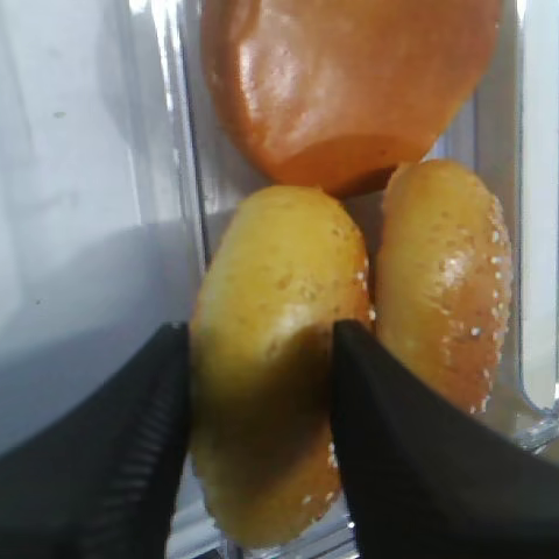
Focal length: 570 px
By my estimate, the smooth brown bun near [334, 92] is 162 millimetres from the camera.
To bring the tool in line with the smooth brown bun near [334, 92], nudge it right.
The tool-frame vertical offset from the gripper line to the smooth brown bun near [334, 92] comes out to 53 millimetres up.
